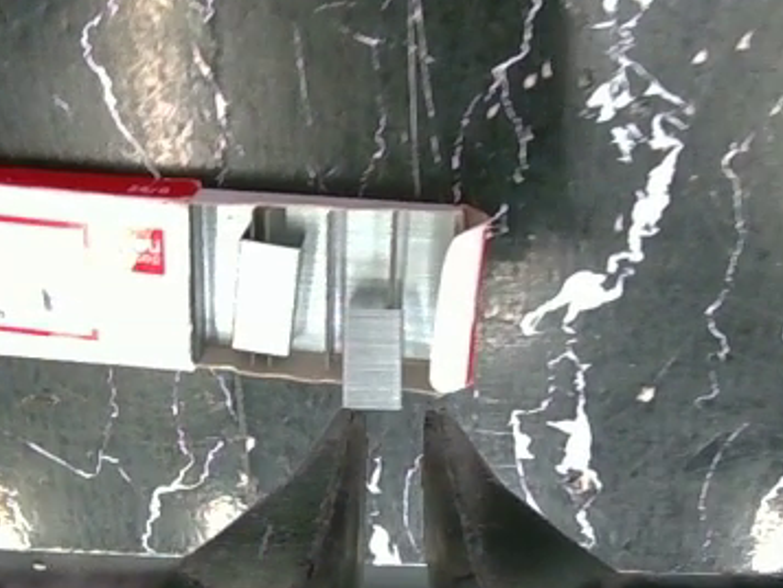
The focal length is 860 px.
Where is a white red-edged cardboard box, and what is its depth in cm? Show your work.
Pixel: (104, 268)
Edges: (156, 366), (173, 178)
Size in the image = √((173 − 156)² + (366 − 178)²) = 189 px
Real size ≈ 4.0 cm
Depth = focal length × real size / size in the image = 860 × 4.0 / 189 = 18.2 cm
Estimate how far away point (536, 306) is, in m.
0.186
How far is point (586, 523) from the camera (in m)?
0.213
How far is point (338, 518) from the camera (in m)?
0.097
